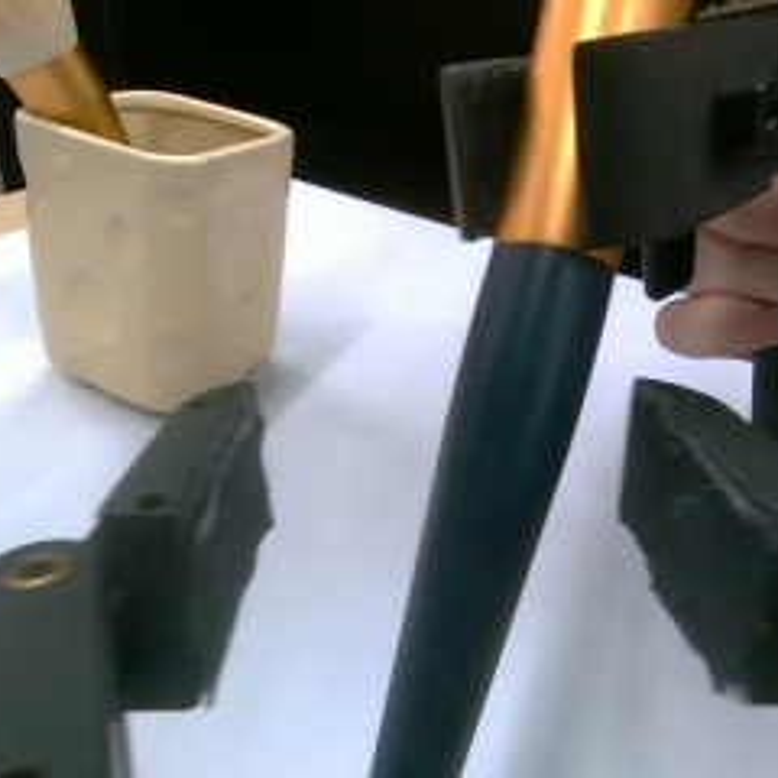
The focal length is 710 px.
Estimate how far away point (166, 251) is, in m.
0.245
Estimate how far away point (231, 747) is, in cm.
18.1
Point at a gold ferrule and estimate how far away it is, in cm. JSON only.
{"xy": [539, 215], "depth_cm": 9.3}
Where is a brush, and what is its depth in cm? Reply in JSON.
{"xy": [14, 37], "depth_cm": 22.2}
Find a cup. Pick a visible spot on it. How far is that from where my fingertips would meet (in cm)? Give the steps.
Where the fingertips would meet: at (436, 436), depth: about 11.4 cm
Cup: at (160, 209), depth: about 23.7 cm
Ahead = object depth - fingertip depth = 23.7 - 11.4 = 12.3 cm
Right of the fingertips: about -8.3 cm
Down from the fingertips: about -6.9 cm
Straight-line distance = sqrt(ahead^2 + right^2 + down^2) = sqrt(12.3^2 + (-8.3)^2 + (-6.9)^2) = 16.4 cm
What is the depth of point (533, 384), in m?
0.098
